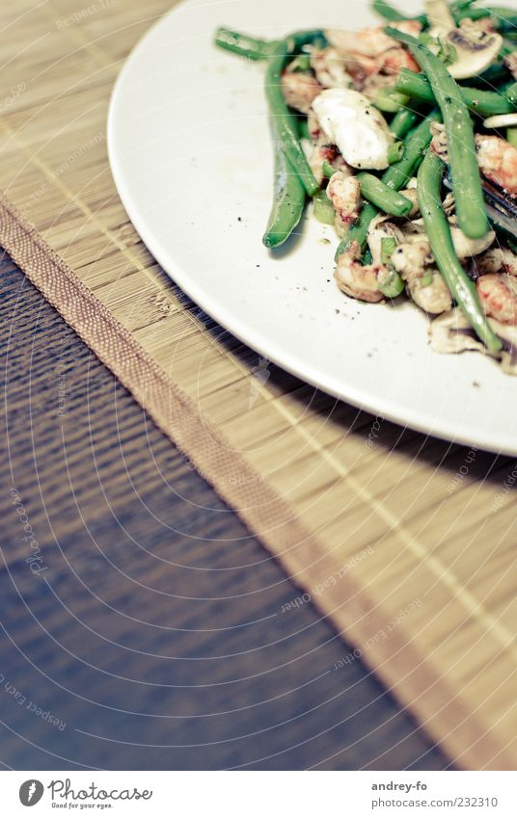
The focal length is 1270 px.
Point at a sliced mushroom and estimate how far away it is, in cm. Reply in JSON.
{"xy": [473, 50], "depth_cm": 51.4}
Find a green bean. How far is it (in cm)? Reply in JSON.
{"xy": [455, 138], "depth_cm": 48.6}
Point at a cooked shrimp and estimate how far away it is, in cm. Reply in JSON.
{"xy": [373, 51], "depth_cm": 53.9}
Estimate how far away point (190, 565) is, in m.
0.440
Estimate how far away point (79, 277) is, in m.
0.510
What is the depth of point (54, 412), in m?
0.474
